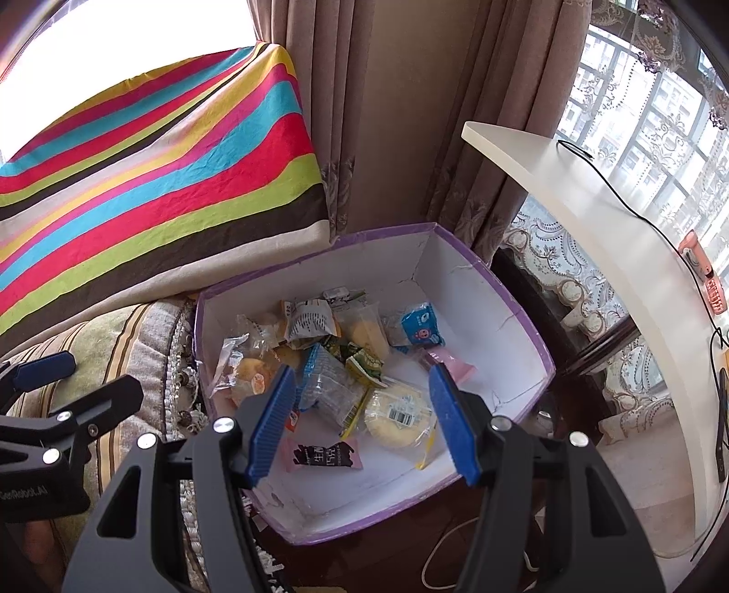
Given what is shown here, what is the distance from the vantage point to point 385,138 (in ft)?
2.181

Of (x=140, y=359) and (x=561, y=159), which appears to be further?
(x=561, y=159)

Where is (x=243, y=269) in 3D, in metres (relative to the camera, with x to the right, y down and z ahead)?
(-0.114, -0.029, 0.247)

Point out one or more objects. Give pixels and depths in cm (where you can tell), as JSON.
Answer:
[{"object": "round yellow cake", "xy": [398, 418], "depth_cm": 26.8}, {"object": "white cable", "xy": [434, 550]}, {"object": "white curved tabletop", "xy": [592, 220], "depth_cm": 19.6}, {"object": "pink packet", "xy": [450, 367]}, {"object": "blue packet", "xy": [422, 330], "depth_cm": 32.6}]

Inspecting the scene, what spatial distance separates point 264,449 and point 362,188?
797 mm

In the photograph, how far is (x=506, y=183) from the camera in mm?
596

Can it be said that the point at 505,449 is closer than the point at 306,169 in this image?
Yes

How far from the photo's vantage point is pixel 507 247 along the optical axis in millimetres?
1040

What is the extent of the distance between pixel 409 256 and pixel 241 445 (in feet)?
1.130

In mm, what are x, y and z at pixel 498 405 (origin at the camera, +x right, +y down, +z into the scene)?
(180, 140, 325)

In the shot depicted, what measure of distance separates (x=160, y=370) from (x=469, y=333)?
35.2 centimetres

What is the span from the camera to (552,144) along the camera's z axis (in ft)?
1.113

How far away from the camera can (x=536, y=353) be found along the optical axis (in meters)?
0.267

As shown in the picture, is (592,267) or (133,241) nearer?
(133,241)

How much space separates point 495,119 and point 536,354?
55.6cm

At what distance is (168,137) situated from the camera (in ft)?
1.177

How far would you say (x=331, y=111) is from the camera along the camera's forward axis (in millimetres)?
504

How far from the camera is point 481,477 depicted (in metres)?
0.061
